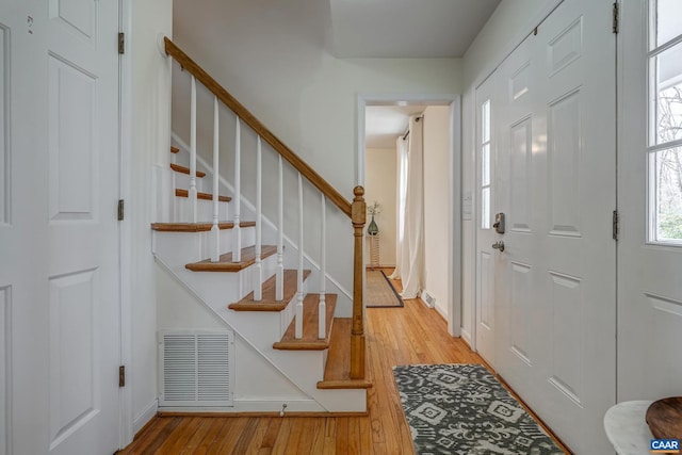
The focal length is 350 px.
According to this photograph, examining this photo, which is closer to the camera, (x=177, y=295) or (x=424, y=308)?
(x=177, y=295)

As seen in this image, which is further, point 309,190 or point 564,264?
point 309,190

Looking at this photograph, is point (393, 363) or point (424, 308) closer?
point (393, 363)

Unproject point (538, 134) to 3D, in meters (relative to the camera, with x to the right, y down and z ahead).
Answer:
(1.02, -0.48, 1.78)

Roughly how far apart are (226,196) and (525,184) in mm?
2150

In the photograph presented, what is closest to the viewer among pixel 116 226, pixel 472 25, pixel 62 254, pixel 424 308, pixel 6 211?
pixel 6 211

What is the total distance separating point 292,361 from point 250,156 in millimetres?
1787

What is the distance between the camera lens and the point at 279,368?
1.83 metres

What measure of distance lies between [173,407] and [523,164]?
232 cm

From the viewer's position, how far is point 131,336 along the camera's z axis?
1.60m

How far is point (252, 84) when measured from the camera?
292 cm

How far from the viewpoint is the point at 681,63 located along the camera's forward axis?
102 centimetres

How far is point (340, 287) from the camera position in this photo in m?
2.91

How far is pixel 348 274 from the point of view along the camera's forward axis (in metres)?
2.93

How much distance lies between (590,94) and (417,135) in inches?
133

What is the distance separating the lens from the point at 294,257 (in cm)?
288

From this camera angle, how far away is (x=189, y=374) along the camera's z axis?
72.5 inches

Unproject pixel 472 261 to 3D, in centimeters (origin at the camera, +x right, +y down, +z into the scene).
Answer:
(104, 27, 272)

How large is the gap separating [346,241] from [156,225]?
1.54 meters

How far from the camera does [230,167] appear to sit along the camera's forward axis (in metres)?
2.92

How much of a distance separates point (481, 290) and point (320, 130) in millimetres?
1812

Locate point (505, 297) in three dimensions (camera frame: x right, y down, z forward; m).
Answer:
(1.02, 0.44, 2.15)

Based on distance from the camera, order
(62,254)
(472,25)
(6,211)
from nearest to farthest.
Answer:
1. (6,211)
2. (62,254)
3. (472,25)
